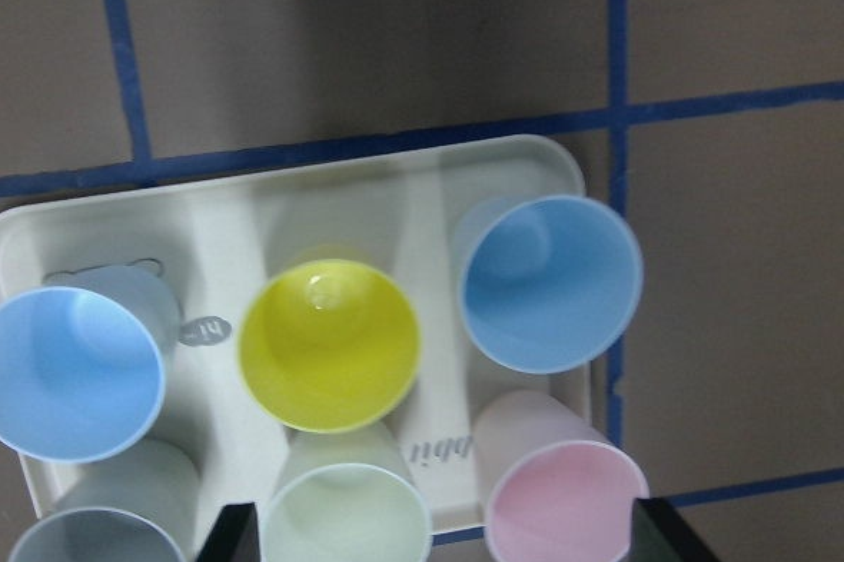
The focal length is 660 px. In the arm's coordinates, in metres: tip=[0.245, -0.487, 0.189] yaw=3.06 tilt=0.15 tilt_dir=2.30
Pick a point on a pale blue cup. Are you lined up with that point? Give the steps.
Pale blue cup: pixel (550, 265)
Spot straight below the gripper: (387, 349)
Gap right in the image ~ 0.086 m
Gap up in the image ~ 0.027 m
Image right, in the arm's axes = (cos(yaw), sin(yaw)) = (cos(3.06), sin(3.06)) = (-0.997, 0.082)
Image up, in the arm's axes = (-sin(yaw), cos(yaw)) = (-0.082, -0.997)
Move = gap right * image right + gap up * image up = 0.086 * (-0.997, 0.082) + 0.027 * (-0.082, -0.997) = (-0.088, -0.020) m
Goal = tip + move = (0.245, -0.487) + (-0.088, -0.020) = (0.157, -0.507) m
Length of the move = sqrt((-0.088)**2 + (-0.020)**2) = 0.090 m
Lined up (within 0.02 m)? 0.090 >= 0.02, so no
